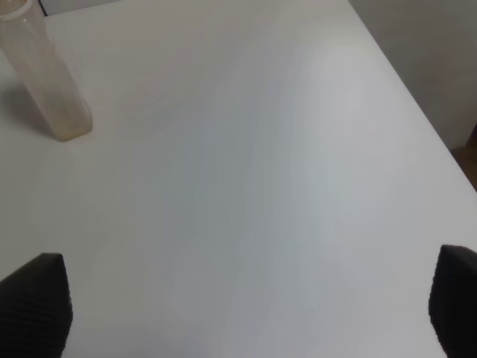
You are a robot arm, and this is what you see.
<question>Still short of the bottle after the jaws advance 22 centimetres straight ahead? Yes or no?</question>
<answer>yes</answer>
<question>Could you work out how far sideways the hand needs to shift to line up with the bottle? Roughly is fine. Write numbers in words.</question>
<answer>left by eighteen centimetres</answer>
